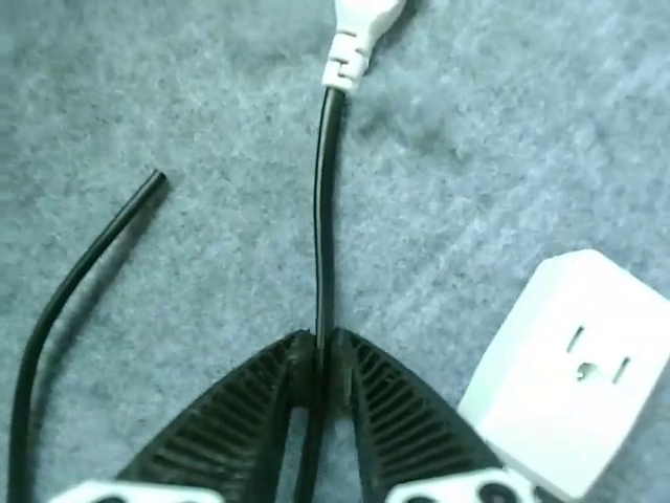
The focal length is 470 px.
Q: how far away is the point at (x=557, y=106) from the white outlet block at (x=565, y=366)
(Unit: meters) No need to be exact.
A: around 0.09 m
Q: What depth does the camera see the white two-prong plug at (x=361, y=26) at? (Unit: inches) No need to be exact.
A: around 6 in
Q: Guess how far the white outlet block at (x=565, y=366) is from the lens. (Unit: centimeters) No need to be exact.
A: around 13 cm
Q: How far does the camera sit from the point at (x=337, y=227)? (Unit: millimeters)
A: around 156 mm
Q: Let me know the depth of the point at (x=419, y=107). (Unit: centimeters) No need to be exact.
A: around 16 cm
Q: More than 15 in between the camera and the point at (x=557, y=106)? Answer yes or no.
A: no
